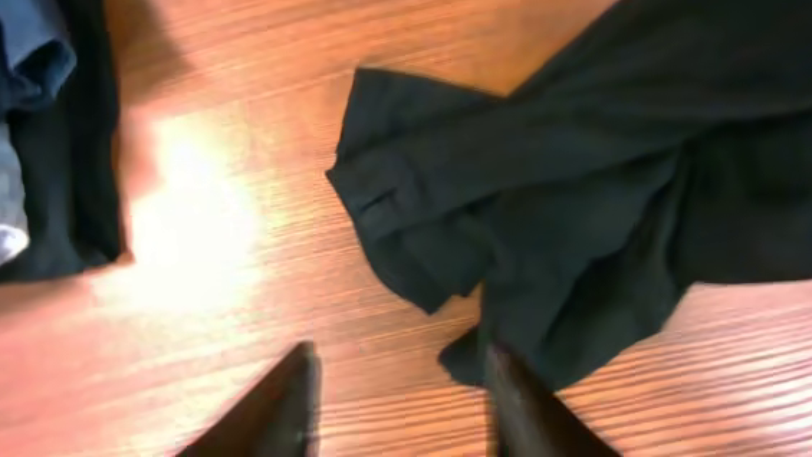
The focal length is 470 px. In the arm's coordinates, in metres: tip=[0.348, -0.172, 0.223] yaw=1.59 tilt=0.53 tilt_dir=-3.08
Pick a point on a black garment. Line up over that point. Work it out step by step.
Black garment: at (658, 174)
Spot straight below the gripper: (411, 273)
Offset right in the picture ~ 0.165 m
Offset up in the picture ~ 0.069 m
Picture right, in the arm's axes = (cos(yaw), sin(yaw)) = (cos(1.59), sin(1.59)) = (-0.019, 1.000)
Picture up, in the arm's axes = (-sin(yaw), cos(yaw)) = (-1.000, -0.019)
Move = offset right * picture right + offset up * picture up = 0.165 * (-0.019, 1.000) + 0.069 * (-1.000, -0.019) = (-0.072, 0.164) m
New position = tip + move = (0.348, -0.172) + (-0.072, 0.164) = (0.276, -0.008) m
Length of the move = sqrt((-0.072)**2 + 0.164**2) = 0.179 m
Lined up before moving (within 0.02 m)? 0.179 >= 0.02, so no
